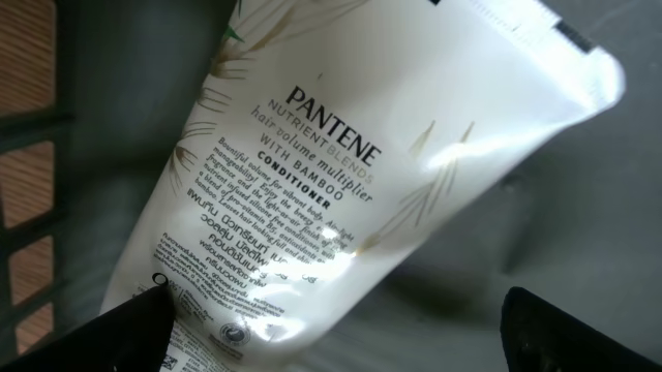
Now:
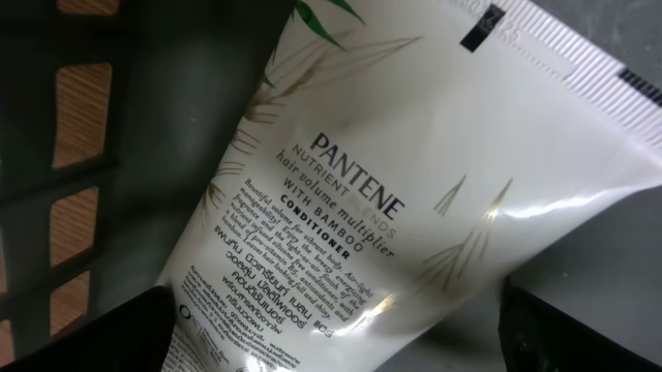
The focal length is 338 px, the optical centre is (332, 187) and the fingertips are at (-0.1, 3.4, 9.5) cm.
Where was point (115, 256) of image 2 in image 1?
[79, 220]
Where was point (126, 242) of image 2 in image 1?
[90, 205]
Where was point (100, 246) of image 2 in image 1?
[62, 209]
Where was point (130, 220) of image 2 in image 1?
[93, 181]
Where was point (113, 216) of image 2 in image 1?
[73, 176]
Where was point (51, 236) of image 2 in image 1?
[3, 195]
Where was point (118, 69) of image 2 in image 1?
[63, 8]
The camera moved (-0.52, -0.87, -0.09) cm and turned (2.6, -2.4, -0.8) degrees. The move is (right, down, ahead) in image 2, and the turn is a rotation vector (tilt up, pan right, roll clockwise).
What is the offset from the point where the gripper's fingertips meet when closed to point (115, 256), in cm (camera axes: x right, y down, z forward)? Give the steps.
Same point in image 1: (79, 220)
Lens distortion: small
With the camera's turn undone = (79, 220) rotated by (-2.6, 2.4, 0.8) degrees = (99, 231)
Disparity in y = 231 - 256 = -25 px
Pixels from centre = 231 - 187 = 44 px
Depth = (focal length * move down - pixels from centre * move ahead) / disparity = (338 * (-0.87) - 44 * (-0.09)) / (-25) = (-294.06 - (-3.96)) / (-25) = -290.1 / (-25) = 11.6 cm
Right of the camera: about -7.6 cm
Down from the camera: about 2.4 cm
From the fingertips = (right, down, depth) - fingertips = (-7.6, 2.4, 11.6) - (-0.1, 3.4, 9.5) = (-7.5, -1.0, 2.1) cm
If I closed now, would that point be between the fingertips? no
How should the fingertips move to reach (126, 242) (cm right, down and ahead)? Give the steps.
Same point in image 1: (90, 205)
Lens distortion: small
With the camera's turn undone = (90, 205) rotated by (-2.6, 2.4, 0.8) degrees = (110, 216)
Disparity in y = 216 - 242 = -26 px
Pixels from centre = 216 - 187 = 29 px
Depth = (focal length * move down - pixels from centre * move ahead) / disparity = (338 * (-0.87) - 29 * (-0.09)) / (-26) = (-294.06 - (-2.61)) / (-26) = -291.45 / (-26) = 11.2 cm
Right of the camera = (x - centre x) * depth / focal length = (126 - 332) * 11.2 / 338 = -6.8 cm
Down from the camera = (y - centre y) * depth / focal length = (242 - 187) * 11.2 / 338 = 1.8 cm
From the fingertips = (right, down, depth) - fingertips = (-6.8, 1.8, 11.2) - (-0.1, 3.4, 9.5) = (-6.7, -1.6, 1.7) cm
If I closed now, would that point be between the fingertips? no
